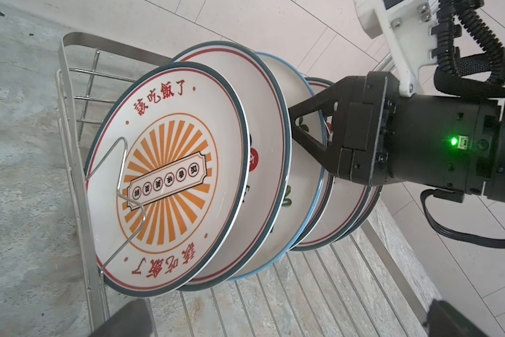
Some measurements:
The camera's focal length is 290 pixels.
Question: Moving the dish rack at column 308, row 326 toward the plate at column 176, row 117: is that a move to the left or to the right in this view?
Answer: Left

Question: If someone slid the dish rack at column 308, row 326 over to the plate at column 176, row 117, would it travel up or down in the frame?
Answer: Up

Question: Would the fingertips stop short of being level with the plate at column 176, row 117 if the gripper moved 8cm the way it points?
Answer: Yes

